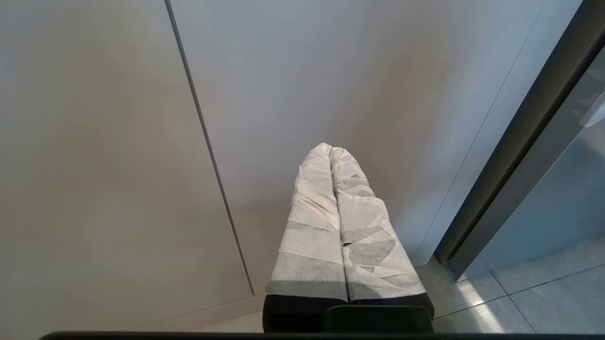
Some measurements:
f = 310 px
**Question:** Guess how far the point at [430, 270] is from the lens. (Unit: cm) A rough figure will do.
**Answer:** roughly 94cm

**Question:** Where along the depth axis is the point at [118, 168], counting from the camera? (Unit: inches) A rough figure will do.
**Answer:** roughly 16in

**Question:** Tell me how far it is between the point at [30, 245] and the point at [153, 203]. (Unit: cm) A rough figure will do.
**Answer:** roughly 19cm

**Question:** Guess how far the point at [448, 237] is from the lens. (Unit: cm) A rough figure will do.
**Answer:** roughly 87cm

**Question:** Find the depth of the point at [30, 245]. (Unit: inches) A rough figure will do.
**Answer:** roughly 18in

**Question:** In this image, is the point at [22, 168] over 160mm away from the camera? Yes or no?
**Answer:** yes

